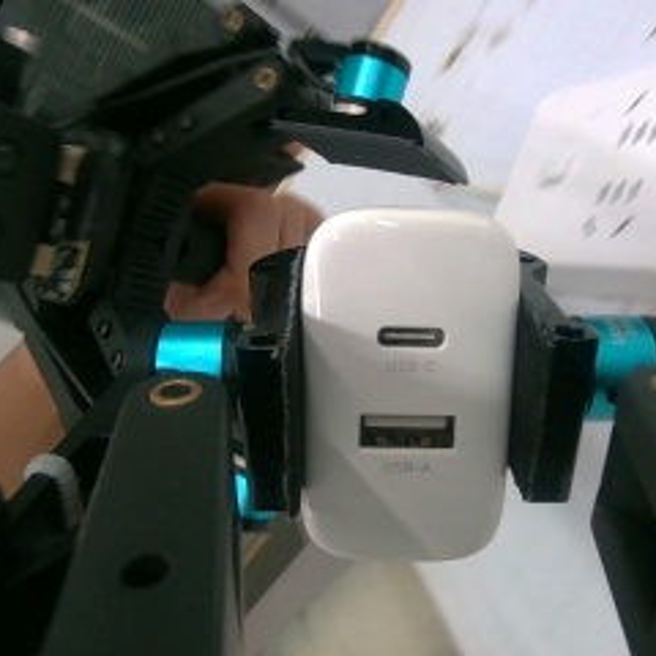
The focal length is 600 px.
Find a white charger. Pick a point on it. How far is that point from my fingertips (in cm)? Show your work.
Where the fingertips would meet: at (390, 362), depth ≈ 11.2 cm
White charger: at (411, 269), depth ≈ 9.4 cm
Forward = object depth − fingertip depth = 9.4 − 11.2 = -1.8 cm
Right of the fingertips ≈ 0.2 cm
Down from the fingertips ≈ -1.6 cm
Total distance = √(forward² + right² + down²) = √((-1.8)² + 0.2² + (-1.6)²) = 2.4 cm
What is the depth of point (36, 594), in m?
0.059
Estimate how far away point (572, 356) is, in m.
0.083
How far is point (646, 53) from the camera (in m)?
0.277
